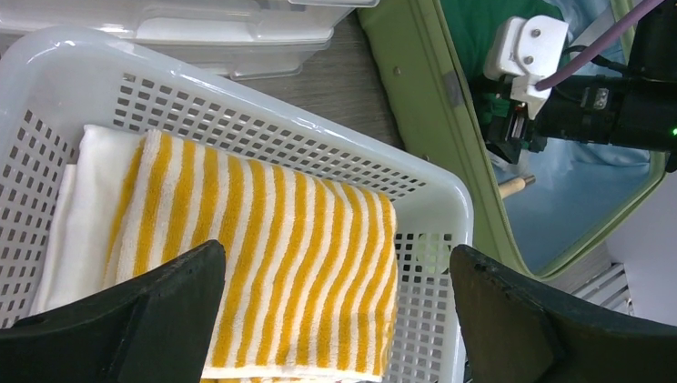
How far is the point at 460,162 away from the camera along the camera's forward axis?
379 millimetres

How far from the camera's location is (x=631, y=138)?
308 millimetres

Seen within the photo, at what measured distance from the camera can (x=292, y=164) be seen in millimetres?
323

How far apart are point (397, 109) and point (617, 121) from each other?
204 millimetres

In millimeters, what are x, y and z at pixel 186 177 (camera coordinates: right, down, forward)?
(-96, -8, 250)

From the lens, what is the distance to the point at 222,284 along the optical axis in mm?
145

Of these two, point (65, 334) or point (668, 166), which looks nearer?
point (65, 334)

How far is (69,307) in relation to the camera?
0.279 ft

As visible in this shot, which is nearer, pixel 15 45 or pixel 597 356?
pixel 597 356

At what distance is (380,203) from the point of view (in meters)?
0.32

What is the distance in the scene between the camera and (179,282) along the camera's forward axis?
106mm

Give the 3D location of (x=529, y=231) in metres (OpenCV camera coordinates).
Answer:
(0.246, 0.052, 0.501)

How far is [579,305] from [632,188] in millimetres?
585

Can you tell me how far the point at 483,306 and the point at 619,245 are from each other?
2.553 feet

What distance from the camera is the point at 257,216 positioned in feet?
0.86

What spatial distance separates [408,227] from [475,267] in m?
0.28

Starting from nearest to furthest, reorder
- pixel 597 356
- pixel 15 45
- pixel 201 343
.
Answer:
pixel 597 356
pixel 201 343
pixel 15 45

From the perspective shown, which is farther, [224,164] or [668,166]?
[668,166]

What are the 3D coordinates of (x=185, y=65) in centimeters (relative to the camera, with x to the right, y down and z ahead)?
(-9.4, -7.7, 24.2)

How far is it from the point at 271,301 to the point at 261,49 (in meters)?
0.20

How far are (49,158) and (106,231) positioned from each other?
0.187 ft

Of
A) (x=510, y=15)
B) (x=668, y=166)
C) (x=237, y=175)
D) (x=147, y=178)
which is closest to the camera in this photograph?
(x=147, y=178)

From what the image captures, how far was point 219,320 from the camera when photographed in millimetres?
267
